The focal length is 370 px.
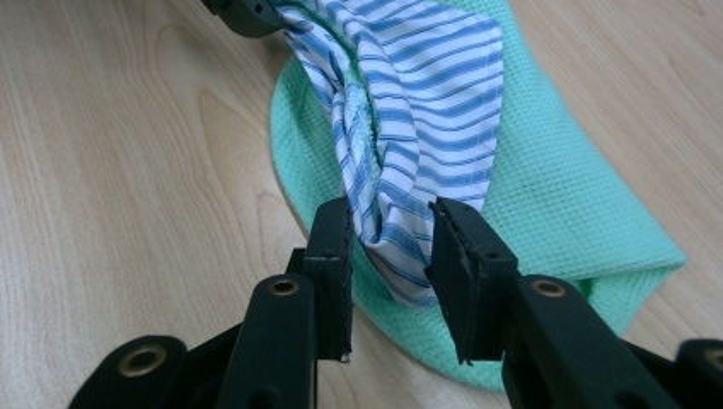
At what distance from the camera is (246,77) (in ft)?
0.545

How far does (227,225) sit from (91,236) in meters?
0.048

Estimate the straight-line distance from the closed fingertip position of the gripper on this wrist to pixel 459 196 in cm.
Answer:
3.1

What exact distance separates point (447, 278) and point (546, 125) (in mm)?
97

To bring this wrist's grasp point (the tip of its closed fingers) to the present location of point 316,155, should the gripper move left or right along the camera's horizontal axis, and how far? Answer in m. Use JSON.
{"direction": "left", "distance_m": 0.027}

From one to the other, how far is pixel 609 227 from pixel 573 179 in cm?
2.2

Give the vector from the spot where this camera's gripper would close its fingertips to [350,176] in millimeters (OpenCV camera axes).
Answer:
(-12, -16, -11)

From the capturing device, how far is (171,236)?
13.5 cm

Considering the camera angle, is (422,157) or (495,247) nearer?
(495,247)

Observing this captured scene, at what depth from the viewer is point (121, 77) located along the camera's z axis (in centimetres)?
15.9

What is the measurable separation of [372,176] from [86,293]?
106 millimetres

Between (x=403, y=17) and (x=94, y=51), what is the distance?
137 millimetres

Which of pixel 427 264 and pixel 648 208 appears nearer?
pixel 427 264

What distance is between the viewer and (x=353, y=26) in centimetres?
13.5

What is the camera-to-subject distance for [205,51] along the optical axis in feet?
0.556

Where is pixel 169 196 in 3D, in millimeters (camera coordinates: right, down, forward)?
(-73, -3, 141)

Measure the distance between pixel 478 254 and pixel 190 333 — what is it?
100 mm

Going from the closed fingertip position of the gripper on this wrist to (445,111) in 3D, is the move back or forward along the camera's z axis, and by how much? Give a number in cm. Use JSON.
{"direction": "forward", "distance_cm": 3.3}

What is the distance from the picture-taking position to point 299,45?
14.5 cm

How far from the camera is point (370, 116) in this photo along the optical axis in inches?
4.44

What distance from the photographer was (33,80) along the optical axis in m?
0.154

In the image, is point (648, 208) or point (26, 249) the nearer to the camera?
point (26, 249)

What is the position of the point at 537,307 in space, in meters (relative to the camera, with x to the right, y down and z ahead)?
(0.031, 0.018, 0.064)

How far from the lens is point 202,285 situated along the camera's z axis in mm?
130

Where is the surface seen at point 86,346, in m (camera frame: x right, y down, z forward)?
(-0.088, 0.046, 0.118)

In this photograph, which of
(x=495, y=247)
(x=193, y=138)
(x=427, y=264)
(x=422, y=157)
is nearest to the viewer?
(x=495, y=247)

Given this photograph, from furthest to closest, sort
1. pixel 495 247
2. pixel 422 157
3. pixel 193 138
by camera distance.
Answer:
pixel 193 138 > pixel 422 157 > pixel 495 247
